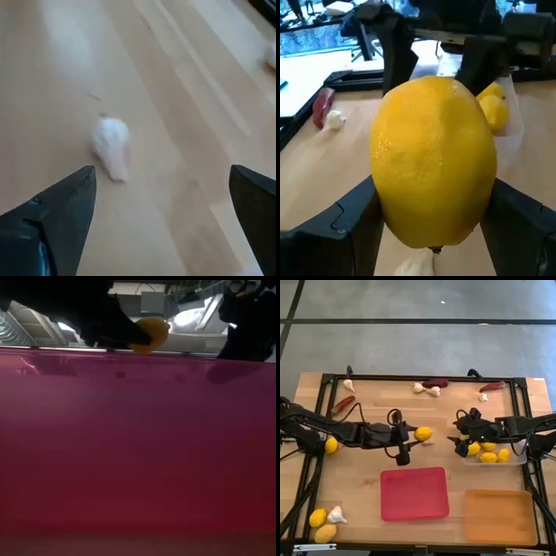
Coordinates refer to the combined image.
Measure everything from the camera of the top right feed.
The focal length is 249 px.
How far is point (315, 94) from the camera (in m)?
0.602
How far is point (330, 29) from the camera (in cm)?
333.3
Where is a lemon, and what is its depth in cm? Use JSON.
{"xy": [433, 159], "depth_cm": 7.8}
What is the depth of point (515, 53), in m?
0.193
